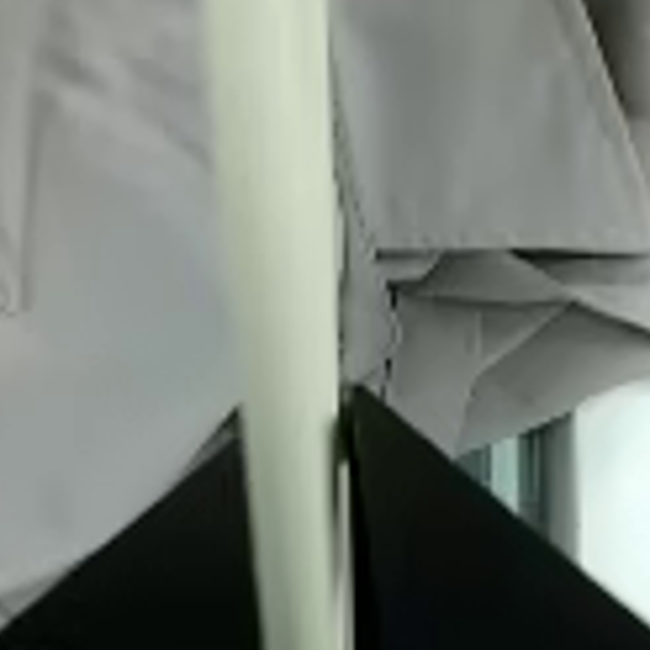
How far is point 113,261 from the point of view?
246mm

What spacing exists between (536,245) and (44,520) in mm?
123

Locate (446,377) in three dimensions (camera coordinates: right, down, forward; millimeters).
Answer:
(28, 12, 292)

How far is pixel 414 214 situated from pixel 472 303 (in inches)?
1.11

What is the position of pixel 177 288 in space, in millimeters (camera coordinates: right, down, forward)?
(-29, -7, 245)

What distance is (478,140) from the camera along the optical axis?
0.932ft

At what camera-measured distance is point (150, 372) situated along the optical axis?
244mm

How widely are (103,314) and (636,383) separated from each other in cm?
14.7

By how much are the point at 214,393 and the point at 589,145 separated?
10.6 centimetres

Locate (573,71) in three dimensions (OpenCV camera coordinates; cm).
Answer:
(5.6, -5.7, 28.5)

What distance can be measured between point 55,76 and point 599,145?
122 millimetres

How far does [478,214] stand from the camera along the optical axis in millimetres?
283

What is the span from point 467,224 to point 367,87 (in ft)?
0.12

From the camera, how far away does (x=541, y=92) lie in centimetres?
28.4

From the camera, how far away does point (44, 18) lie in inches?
9.70

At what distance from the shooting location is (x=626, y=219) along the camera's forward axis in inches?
11.38

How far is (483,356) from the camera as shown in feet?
0.97

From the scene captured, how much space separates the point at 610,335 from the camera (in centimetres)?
30.3
